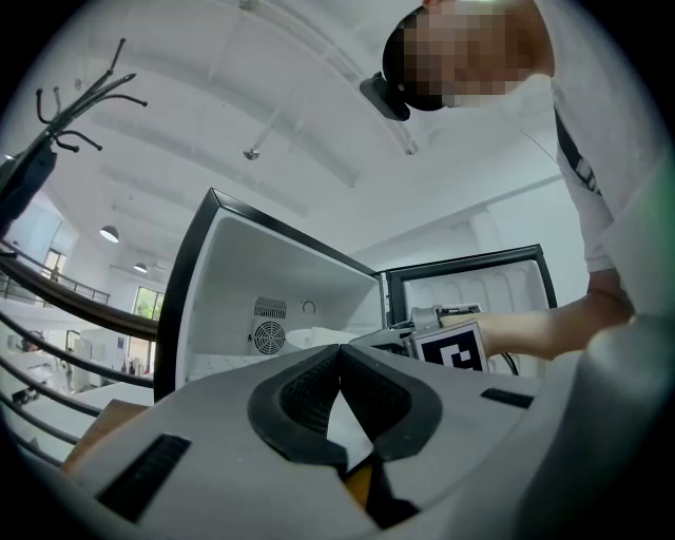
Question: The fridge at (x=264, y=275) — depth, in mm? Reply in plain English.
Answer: The camera sees the fridge at (x=264, y=275) at a depth of 369 millimetres.

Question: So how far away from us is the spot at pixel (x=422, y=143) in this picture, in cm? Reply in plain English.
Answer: The distance between the lens and the spot at pixel (x=422, y=143) is 223.1 centimetres.

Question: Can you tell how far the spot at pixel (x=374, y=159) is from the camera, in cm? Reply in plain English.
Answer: Along the camera's viewing axis, the spot at pixel (x=374, y=159) is 276.0 centimetres out.

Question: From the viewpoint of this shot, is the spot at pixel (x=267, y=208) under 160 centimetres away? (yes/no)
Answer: no

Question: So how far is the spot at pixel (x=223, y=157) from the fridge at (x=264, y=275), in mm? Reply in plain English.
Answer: A straight line from the spot at pixel (x=223, y=157) to the fridge at (x=264, y=275) would be 3747 millimetres long.

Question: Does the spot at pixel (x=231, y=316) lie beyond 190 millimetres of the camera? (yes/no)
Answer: yes

